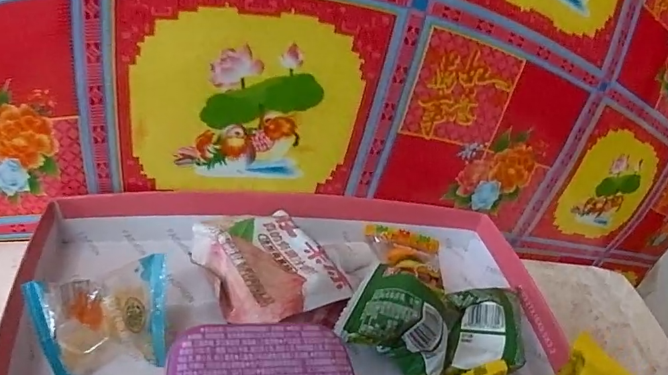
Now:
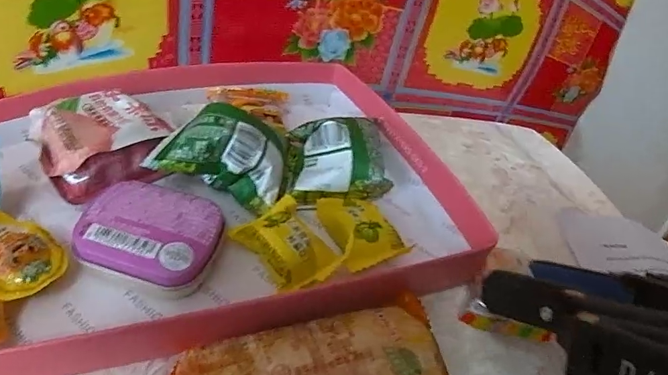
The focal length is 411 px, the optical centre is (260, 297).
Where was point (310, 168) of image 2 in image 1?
[465, 344]
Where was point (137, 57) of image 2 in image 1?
[306, 179]
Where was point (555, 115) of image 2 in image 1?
[641, 256]
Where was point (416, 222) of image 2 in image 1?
out of view
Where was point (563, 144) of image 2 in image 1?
[641, 280]
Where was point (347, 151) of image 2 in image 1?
[502, 335]
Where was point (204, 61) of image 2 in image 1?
[369, 196]
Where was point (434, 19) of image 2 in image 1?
[572, 177]
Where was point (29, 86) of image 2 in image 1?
[185, 185]
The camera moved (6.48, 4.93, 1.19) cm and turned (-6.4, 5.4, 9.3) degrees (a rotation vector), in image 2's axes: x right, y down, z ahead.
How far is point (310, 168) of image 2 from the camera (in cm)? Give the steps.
In image 1: (465, 344)
Lens distortion: too large to triangulate
Depth by eye ≈ 19.2 cm
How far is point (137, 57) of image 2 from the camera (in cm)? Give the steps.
In image 1: (306, 179)
Lens distortion: too large to triangulate
Depth by eye ≈ 20.4 cm
